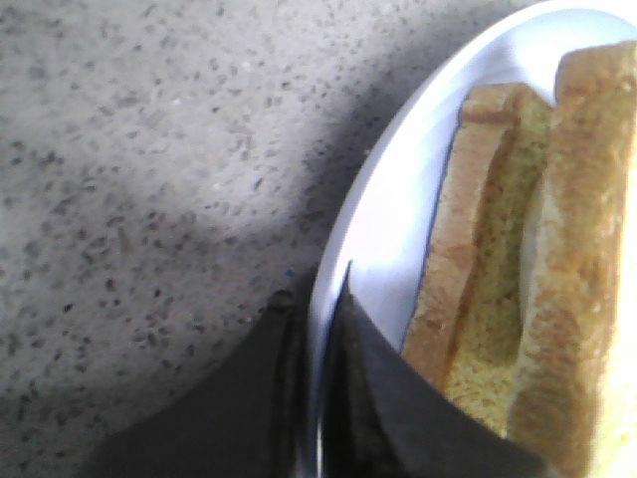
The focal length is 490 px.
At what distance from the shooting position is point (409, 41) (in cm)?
15.7

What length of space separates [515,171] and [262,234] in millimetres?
76

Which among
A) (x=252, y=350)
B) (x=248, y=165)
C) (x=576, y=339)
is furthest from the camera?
(x=248, y=165)

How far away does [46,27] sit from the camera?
103 mm

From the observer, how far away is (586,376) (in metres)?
0.107

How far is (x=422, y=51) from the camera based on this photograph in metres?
0.160

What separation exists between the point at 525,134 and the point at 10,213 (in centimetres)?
13.3

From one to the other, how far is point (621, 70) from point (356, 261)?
7.8 centimetres

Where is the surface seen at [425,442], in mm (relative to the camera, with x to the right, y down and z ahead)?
(13, 28, 61)

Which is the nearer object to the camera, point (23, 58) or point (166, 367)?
point (23, 58)

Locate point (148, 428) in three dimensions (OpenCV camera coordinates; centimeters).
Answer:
(-2.1, 2.6, 6.1)

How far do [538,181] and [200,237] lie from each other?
3.97 inches

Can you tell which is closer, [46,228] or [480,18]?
[46,228]

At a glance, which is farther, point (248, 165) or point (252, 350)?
point (248, 165)

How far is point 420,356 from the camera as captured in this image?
0.142 metres

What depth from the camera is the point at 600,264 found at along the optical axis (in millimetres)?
109

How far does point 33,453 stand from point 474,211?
12.5 centimetres

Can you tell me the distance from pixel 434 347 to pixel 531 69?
96mm

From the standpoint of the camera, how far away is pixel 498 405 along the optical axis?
147 mm

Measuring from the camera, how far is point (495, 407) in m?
0.147

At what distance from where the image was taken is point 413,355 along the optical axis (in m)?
0.143

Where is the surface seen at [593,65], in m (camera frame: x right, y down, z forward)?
(0.065, -0.036, 0.117)

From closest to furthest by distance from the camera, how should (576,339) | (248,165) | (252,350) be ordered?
(252,350)
(576,339)
(248,165)
